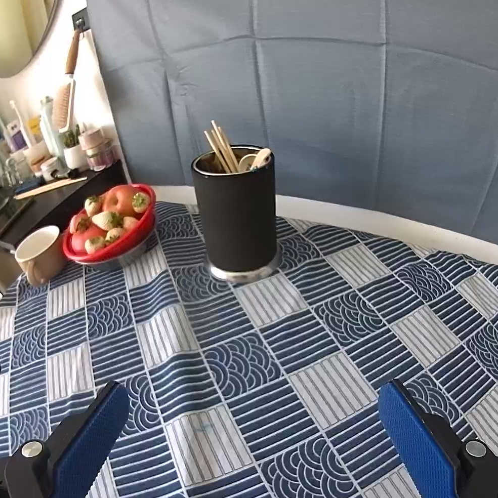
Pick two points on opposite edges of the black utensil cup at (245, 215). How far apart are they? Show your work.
True size ≈ 9.8 cm
Opposite edges: (200, 218), (275, 214)
Size in pixels = √((275 - 200)² + (218 - 214)²) = 75 px
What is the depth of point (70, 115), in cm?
49.0
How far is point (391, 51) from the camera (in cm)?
31.2
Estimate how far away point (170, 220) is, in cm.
55.5
